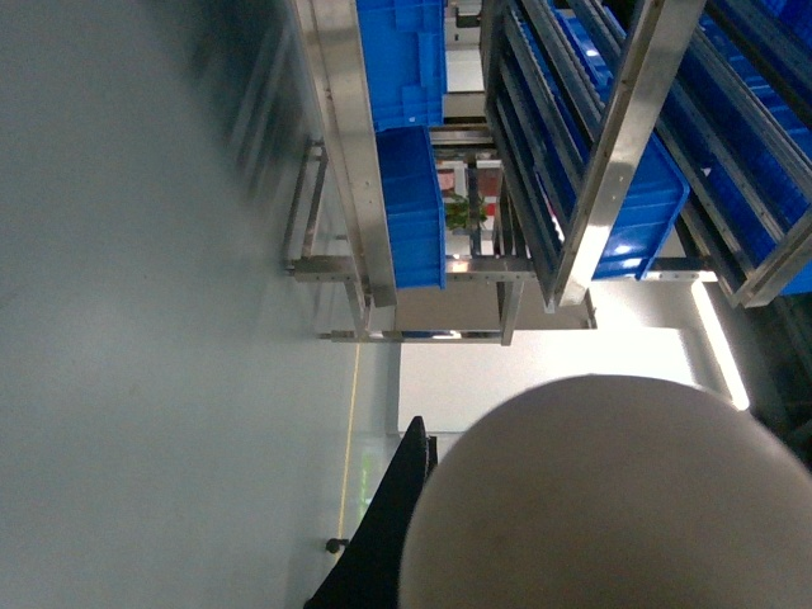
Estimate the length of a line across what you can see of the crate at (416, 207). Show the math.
Actual span ≈ 14.1 cm
Opposite edges: (385, 212), (443, 204)
Apparent span = sqrt((443 - 385)^2 + (212 - 204)^2) = 59 px
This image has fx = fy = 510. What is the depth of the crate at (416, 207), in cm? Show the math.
Distance = focal length * actual span / apparent span = 510 * 14.1 / 59 = 121.9 cm
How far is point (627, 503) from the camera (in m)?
0.080
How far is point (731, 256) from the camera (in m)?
1.569
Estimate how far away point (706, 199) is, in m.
1.645
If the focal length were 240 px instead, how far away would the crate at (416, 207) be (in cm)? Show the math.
Distance = focal length * actual span / apparent span = 240 * 14.1 / 59 = 57.4 cm
